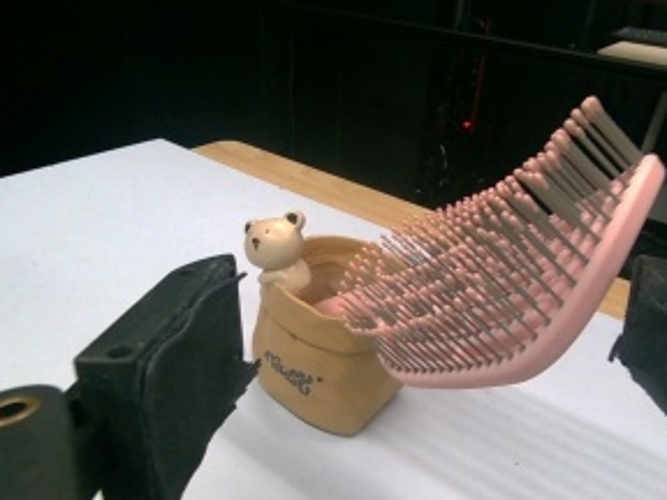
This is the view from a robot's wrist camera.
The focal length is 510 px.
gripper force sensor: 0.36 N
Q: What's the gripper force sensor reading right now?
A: 0.36 N
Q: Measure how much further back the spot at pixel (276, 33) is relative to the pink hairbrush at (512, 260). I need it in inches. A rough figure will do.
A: 50
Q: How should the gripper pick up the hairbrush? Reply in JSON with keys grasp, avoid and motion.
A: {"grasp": "close on the solid rim or back of the brush head", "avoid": "squashing the bristles or knocking the bear figure", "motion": "lift slowly so the handle clears the holder without tipping it"}
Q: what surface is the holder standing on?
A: A white tabletop
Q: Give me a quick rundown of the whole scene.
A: A pink hairbrush leans out of a tan, sack-shaped holder with a small cream bear figure on its rim. The holder stands on a white surface between dark gripper fingers. The background is mostly dark, with a small red light showing.
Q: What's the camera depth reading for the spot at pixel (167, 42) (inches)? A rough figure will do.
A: 50
